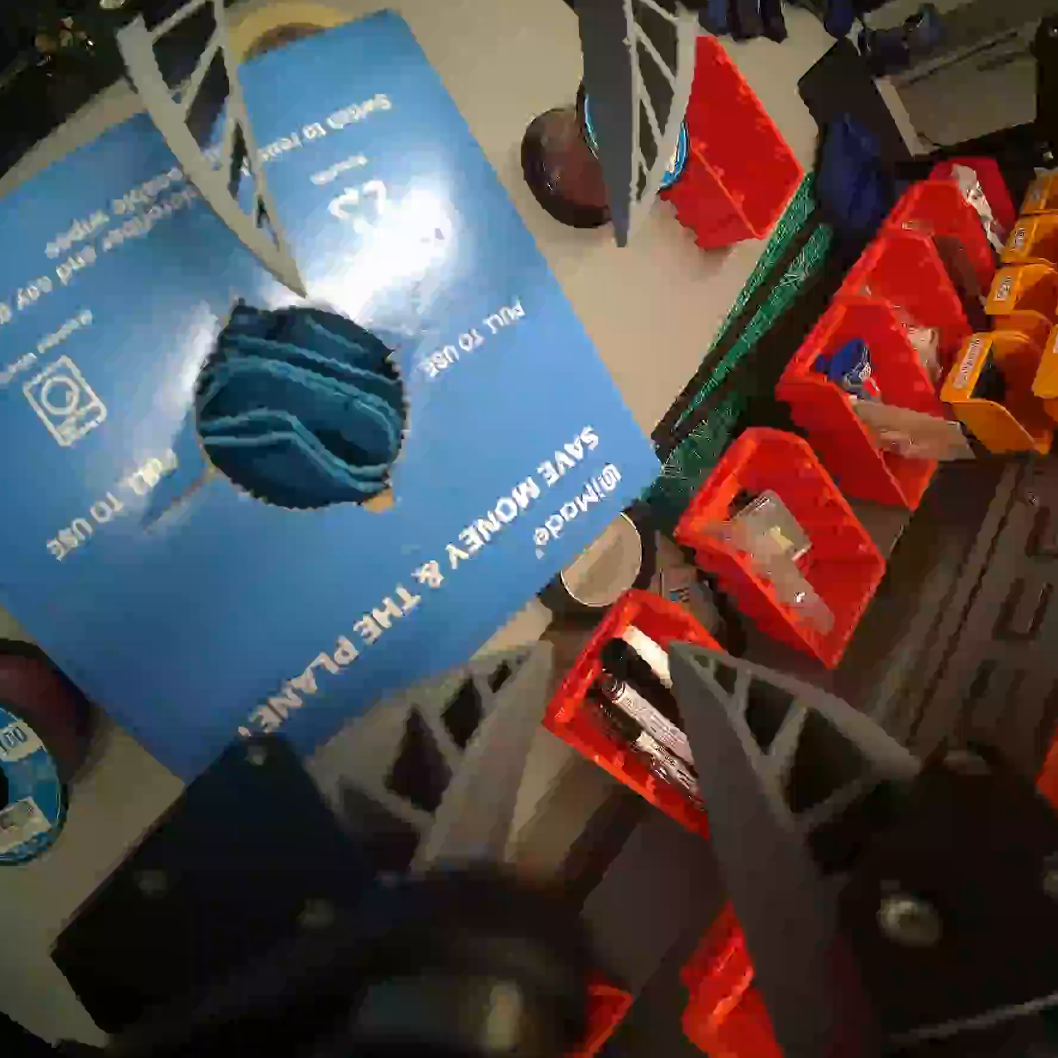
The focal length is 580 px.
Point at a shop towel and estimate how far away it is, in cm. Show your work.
Pixel: (305, 410)
Edge pixels: (289, 509), (311, 307)
Apparent size = sqrt((311 - 289)^2 + (509 - 307)^2) = 203 px
Real size: about 5.6 cm
Distance from the camera = focal length * real size / apparent size = 580 * 5.6 / 203 = 16.0 cm
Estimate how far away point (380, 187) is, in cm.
15.9
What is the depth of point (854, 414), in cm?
43.2
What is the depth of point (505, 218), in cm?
18.1
